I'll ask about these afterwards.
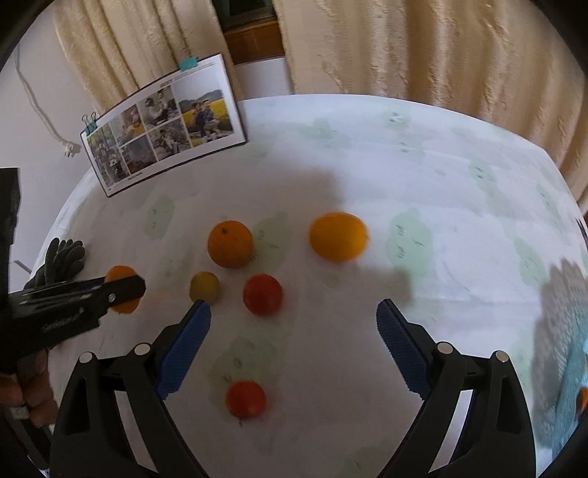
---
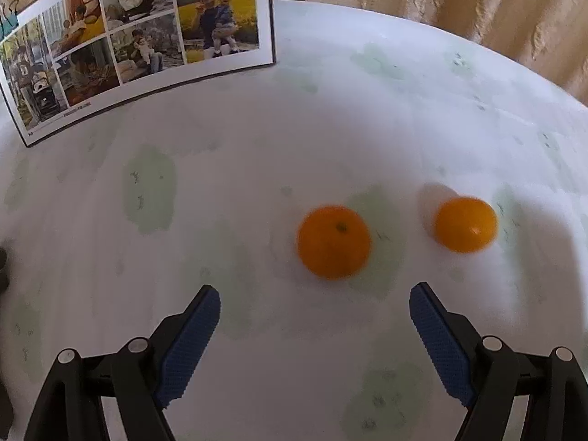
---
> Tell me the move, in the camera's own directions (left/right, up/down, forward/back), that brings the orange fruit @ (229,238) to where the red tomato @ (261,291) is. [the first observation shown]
Right by 2.8 centimetres; down by 3.6 centimetres; back by 2.0 centimetres.
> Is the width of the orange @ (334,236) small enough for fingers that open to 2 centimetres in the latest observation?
No.
